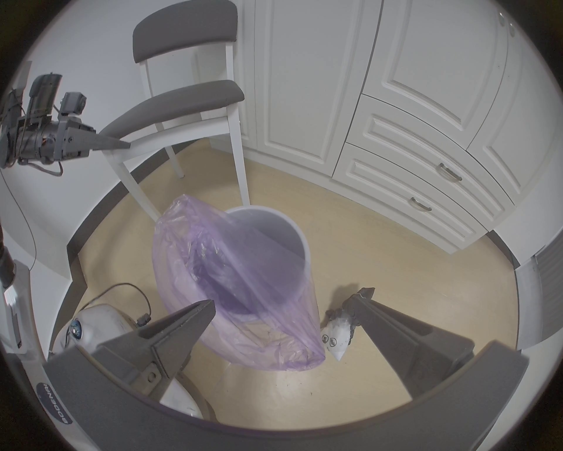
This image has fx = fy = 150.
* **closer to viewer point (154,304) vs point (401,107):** point (401,107)
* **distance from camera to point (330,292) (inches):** 18.2
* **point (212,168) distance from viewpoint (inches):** 30.6
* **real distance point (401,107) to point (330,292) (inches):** 24.7
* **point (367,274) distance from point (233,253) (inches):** 19.6
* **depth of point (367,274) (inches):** 19.6
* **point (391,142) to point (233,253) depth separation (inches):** 7.4
